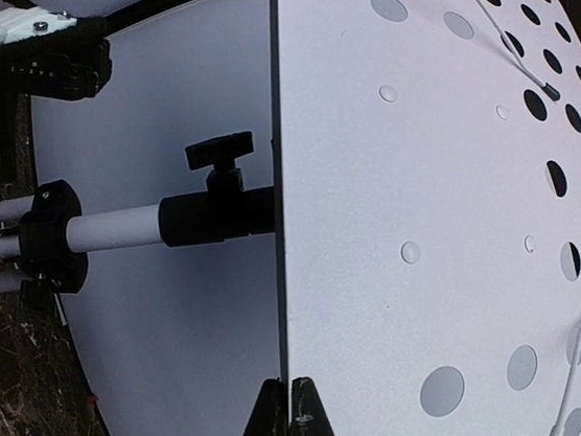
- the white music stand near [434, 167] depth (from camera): 5.3 inches.
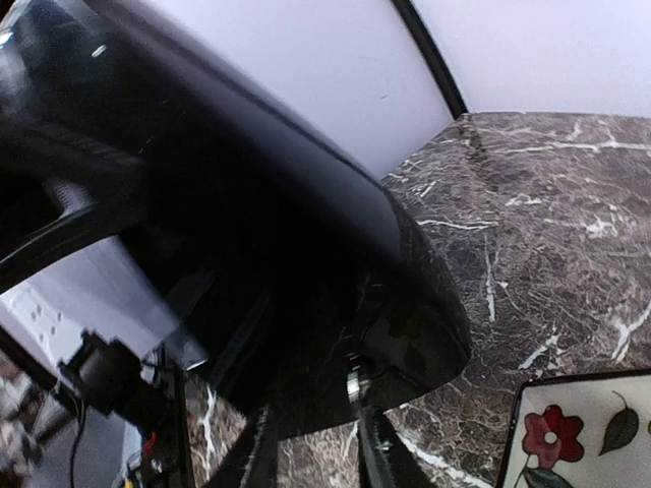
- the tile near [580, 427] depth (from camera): 5.8 inches.
